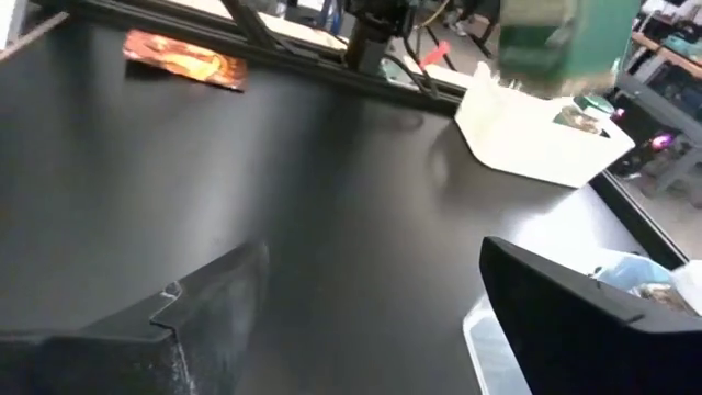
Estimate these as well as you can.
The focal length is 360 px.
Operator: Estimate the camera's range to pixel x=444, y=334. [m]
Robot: roughly 0.254 m
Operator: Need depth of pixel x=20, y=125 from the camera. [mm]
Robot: roughly 272 mm
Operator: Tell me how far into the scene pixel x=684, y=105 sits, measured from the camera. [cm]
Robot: roughly 260.3 cm
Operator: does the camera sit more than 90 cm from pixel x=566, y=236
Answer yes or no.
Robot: no
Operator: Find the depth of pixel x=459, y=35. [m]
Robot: roughly 3.867 m
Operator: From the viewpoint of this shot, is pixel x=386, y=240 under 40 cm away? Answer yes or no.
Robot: yes
